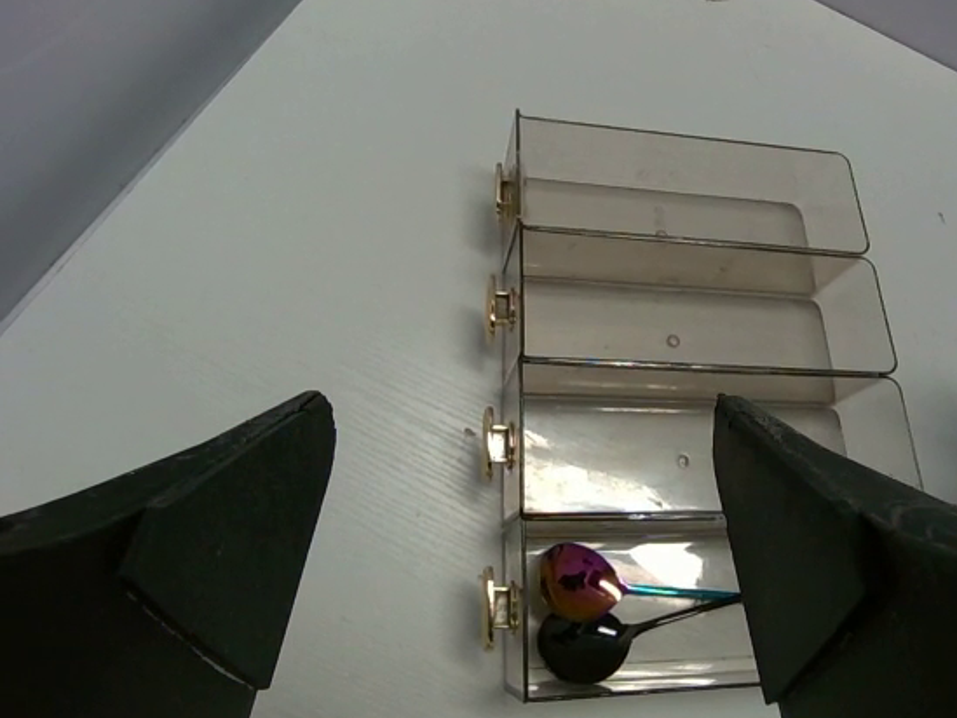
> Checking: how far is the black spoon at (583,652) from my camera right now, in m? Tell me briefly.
Close to 0.34 meters.
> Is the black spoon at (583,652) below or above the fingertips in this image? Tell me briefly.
The black spoon at (583,652) appears below the fingertips in the image.
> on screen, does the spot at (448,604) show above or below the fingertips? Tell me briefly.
In the photo, the spot at (448,604) is below the fingertips.
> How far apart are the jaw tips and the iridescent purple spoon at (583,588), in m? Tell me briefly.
About 0.23 meters.
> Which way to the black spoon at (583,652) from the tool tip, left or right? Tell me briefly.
Right!
